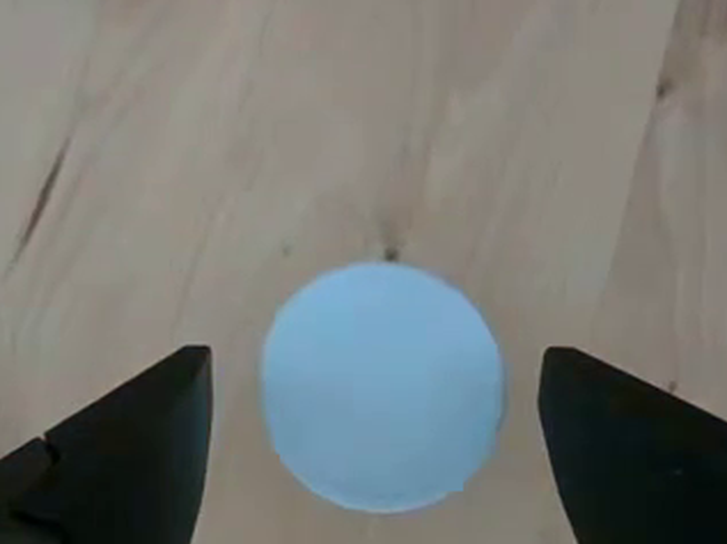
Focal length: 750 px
Question: Not the length, the width: how wide is the bottle?
1) 5.5 in
2) 1.3 in
3) 2.7 in
Answer: 2)

Question: distance camera the bottle
1) 4.1 in
2) 1.9 in
Answer: 1)

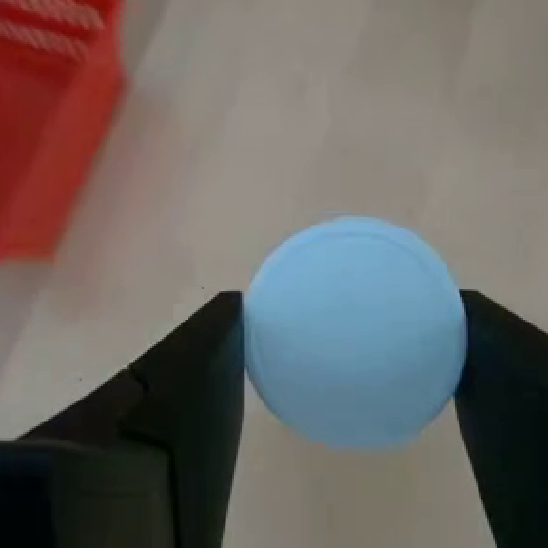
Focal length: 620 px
Question: Not the length, the width: how wide is the white pill bottle?
1) 2.3 in
2) 0.7 in
3) 1.3 in
4) 0.4 in
Answer: 3)

Question: distance camera the cap
1) 5.2 in
2) 3.6 in
Answer: 2)

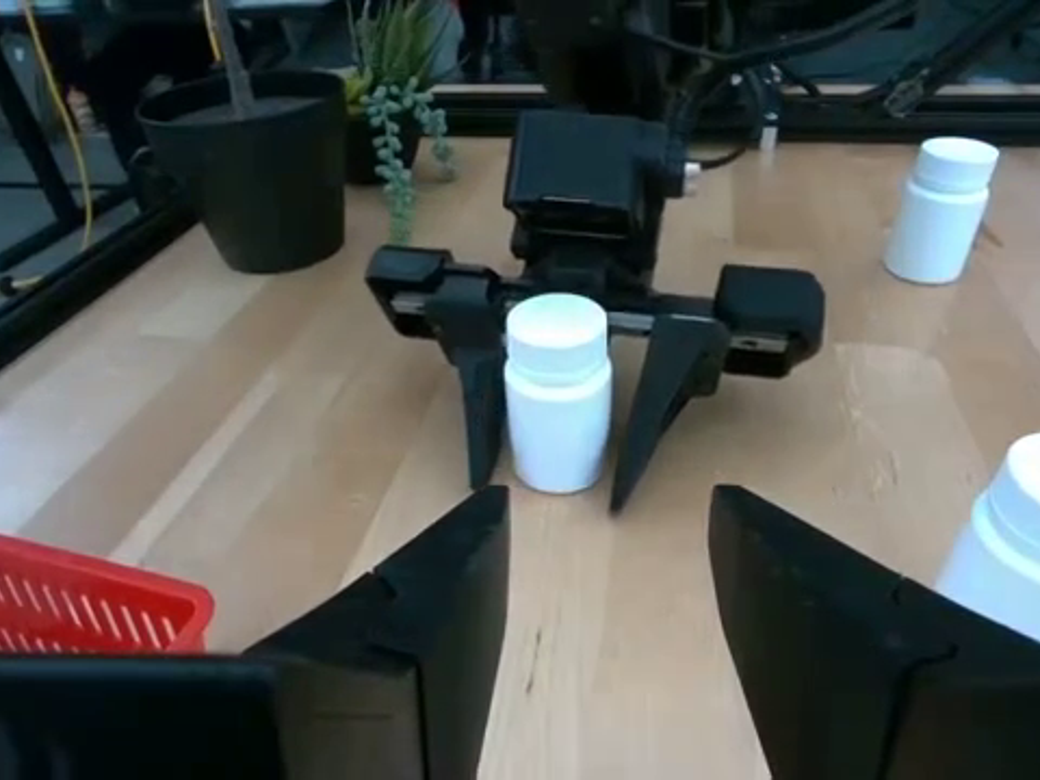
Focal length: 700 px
Question: Not the length, the width: how wide is the upright bottle?
1) 0.7 in
2) 7.4 in
3) 3.4 in
4) 1.5 in
Answer: 4)

Question: distance camera the upright bottle
1) 35.0 in
2) 18.5 in
3) 9.7 in
4) 5.1 in
Answer: 3)

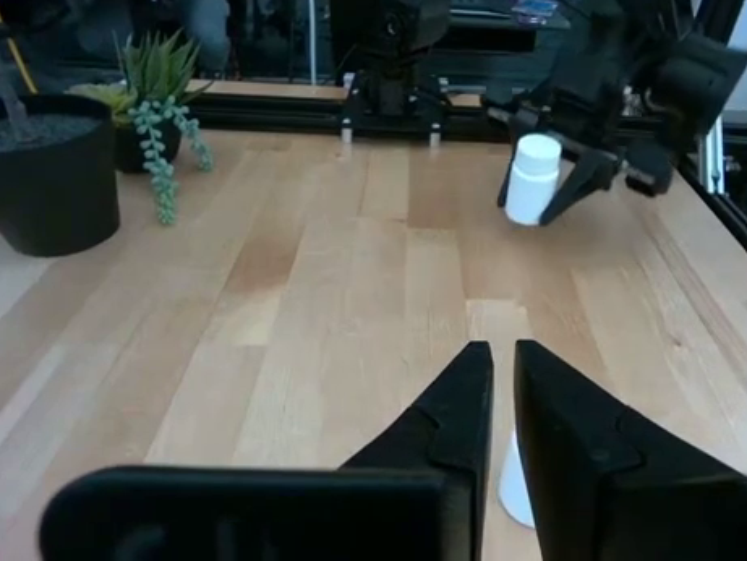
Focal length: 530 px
Question: Not the length, the width: how wide is the small white cylindrical bottle?
1) 1.6 in
2) 0.7 in
Answer: 1)

Question: distance camera the small white cylindrical bottle
1) 11.9 in
2) 16.8 in
Answer: 2)

